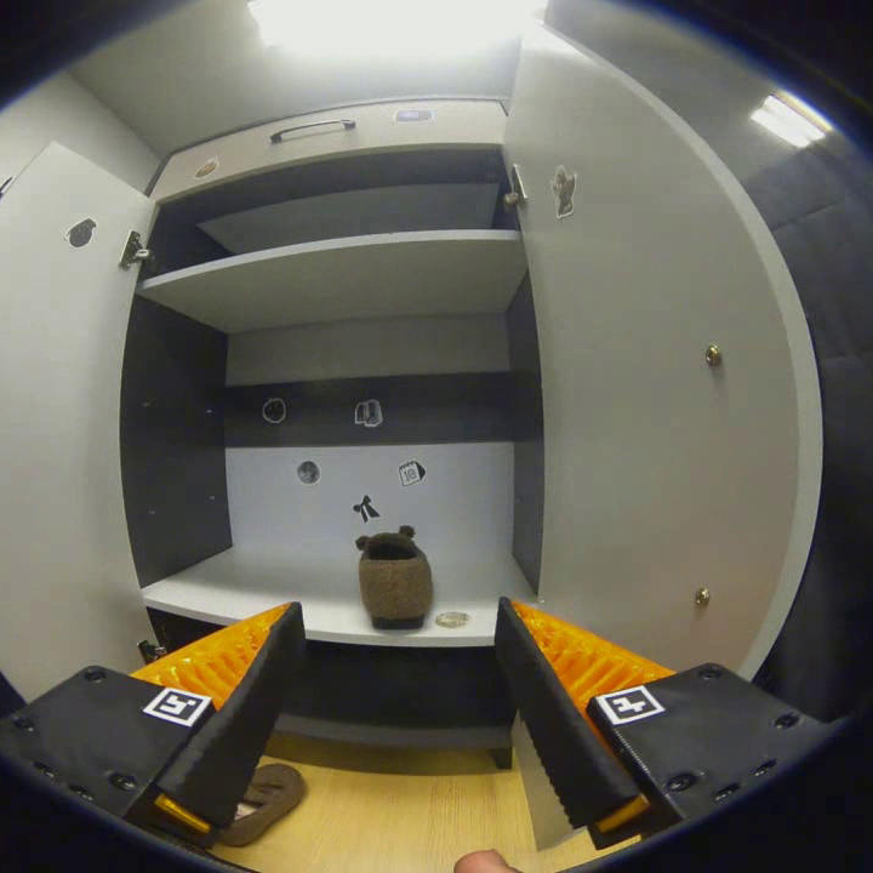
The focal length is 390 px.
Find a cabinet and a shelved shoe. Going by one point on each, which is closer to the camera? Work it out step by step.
Cabinet: pixel (351, 274), depth ≈ 43.1 cm
Shelved shoe: pixel (394, 578), depth ≈ 37.1 cm
Depths: 37.1 < 43.1
Closer: shelved shoe
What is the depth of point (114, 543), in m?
0.337
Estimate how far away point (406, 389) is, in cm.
59.5
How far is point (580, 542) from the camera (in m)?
0.239
